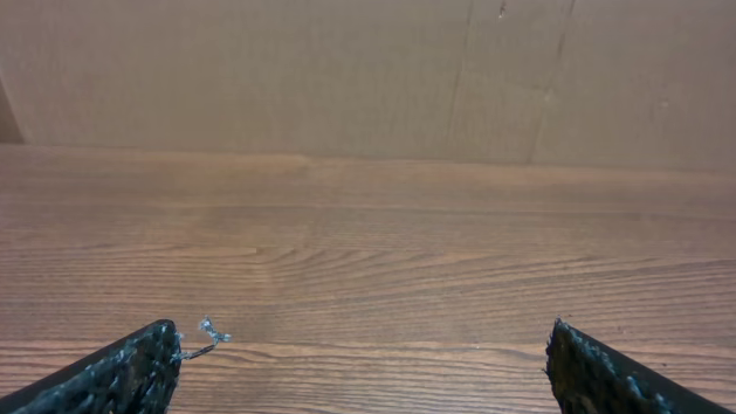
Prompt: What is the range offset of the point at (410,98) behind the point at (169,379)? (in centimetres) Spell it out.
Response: forty-nine centimetres

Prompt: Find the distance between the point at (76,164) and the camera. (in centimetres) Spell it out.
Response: fifty-five centimetres

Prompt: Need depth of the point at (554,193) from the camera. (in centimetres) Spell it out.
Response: fifty-five centimetres

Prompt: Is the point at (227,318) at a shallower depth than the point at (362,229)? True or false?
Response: true

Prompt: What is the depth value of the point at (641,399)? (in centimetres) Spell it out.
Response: six centimetres

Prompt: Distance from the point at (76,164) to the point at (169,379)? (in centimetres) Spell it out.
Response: sixty centimetres

